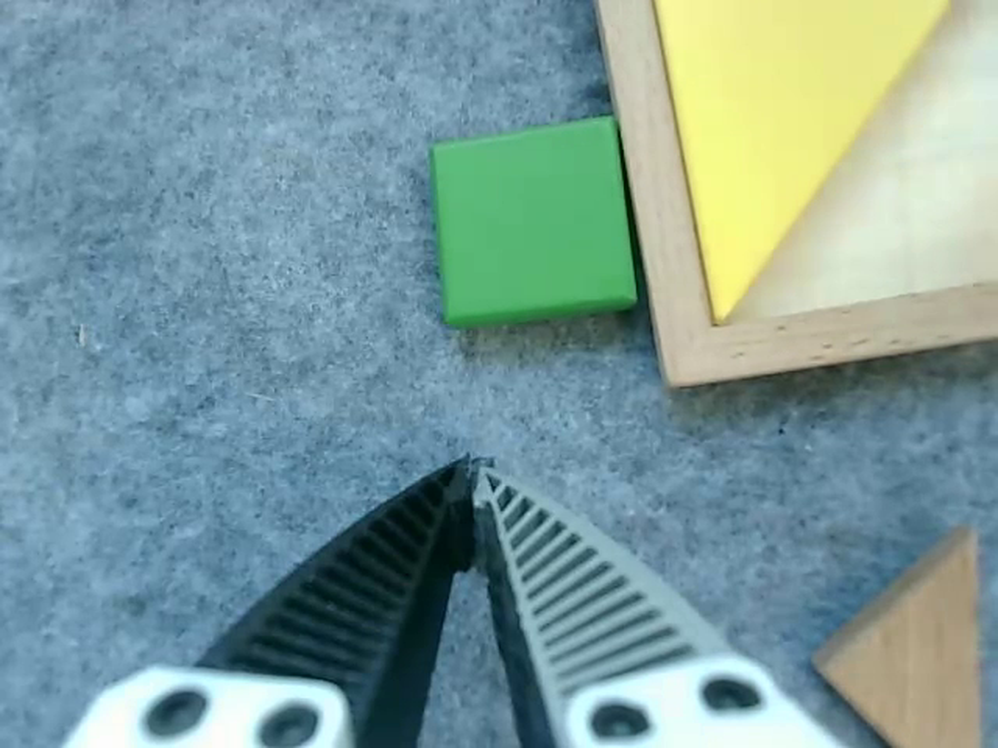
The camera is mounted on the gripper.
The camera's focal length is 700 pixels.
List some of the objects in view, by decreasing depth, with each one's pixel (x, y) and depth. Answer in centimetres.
1. green wooden block: [534, 223]; 12.3 cm
2. wooden tray: [897, 253]; 12.3 cm
3. yellow triangle block: [769, 95]; 12.1 cm
4. brown wooden triangle block: [908, 663]; 11.3 cm

